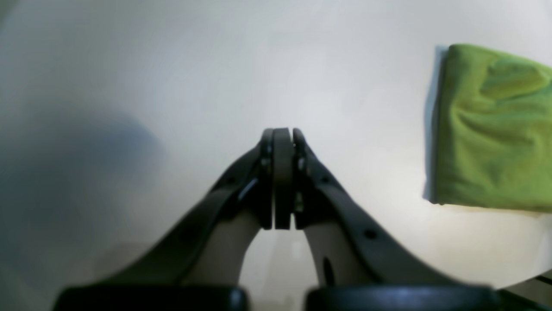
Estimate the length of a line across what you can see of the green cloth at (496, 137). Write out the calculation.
Physical size ~ 14.2 cm
Opposite edges: (492, 206), (501, 52)
Size in the image = sqrt((501 - 492)**2 + (206 - 52)**2) = 154 px
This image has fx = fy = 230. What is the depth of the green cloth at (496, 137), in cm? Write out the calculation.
Distance = focal length * physical size / size in the image = 230 * 14.2 / 154 = 21.2 cm
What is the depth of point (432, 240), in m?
0.21
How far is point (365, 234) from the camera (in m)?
0.06
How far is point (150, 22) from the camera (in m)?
0.20
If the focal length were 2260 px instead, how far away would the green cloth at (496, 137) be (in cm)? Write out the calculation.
Distance = focal length * physical size / size in the image = 2260 * 14.2 / 154 = 208.4 cm
